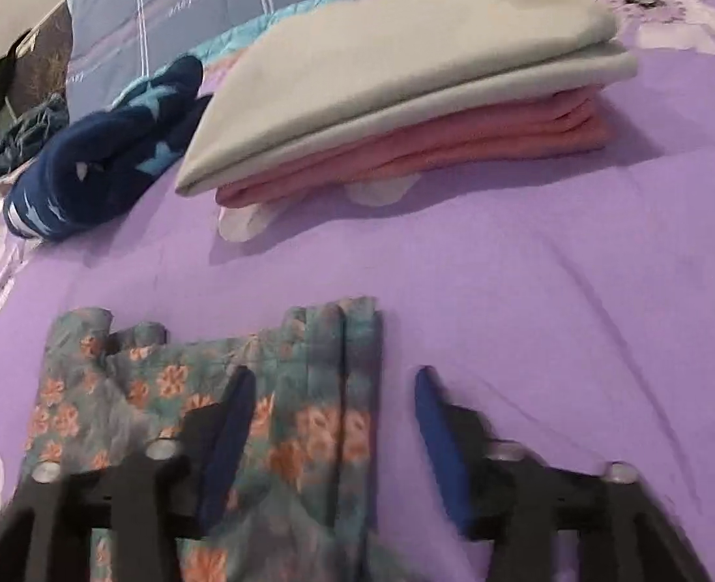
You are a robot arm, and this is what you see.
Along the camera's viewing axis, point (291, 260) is 18 centimetres out.
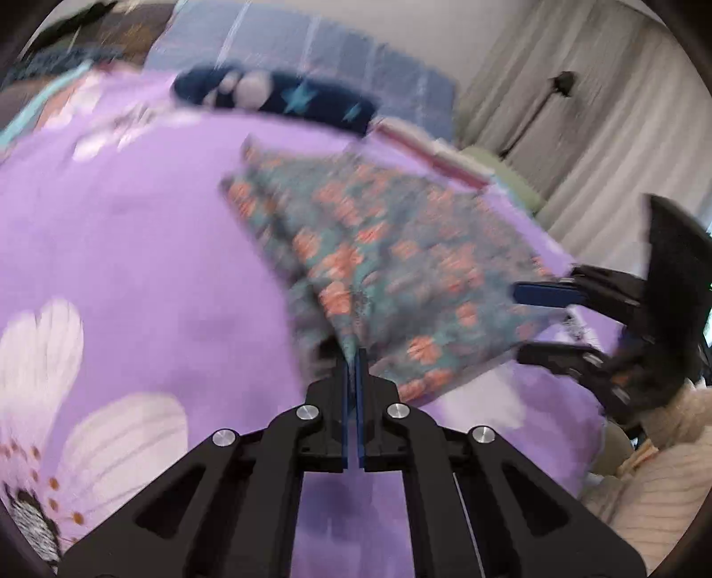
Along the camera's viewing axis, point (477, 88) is 132 centimetres out.
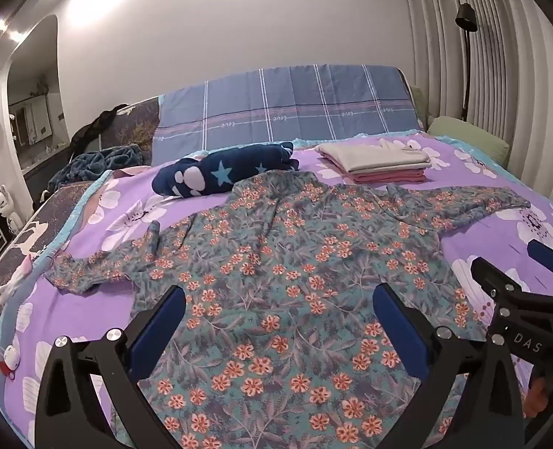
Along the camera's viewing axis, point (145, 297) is 25 centimetres out.
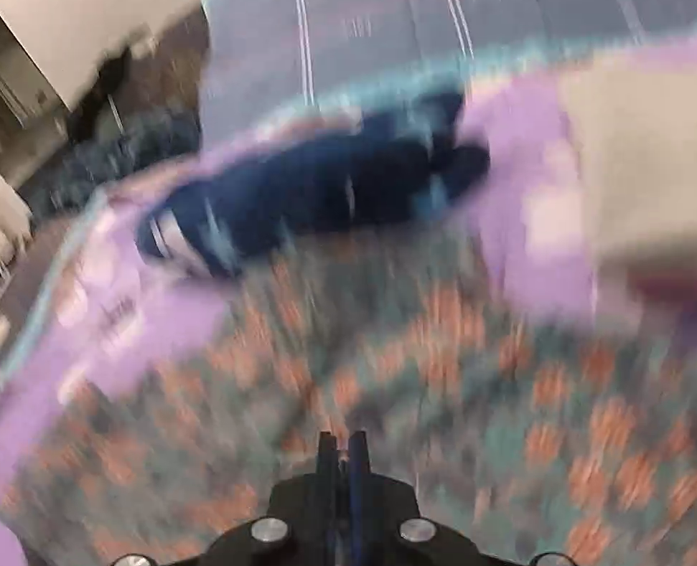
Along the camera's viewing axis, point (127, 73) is 112 centimetres out.
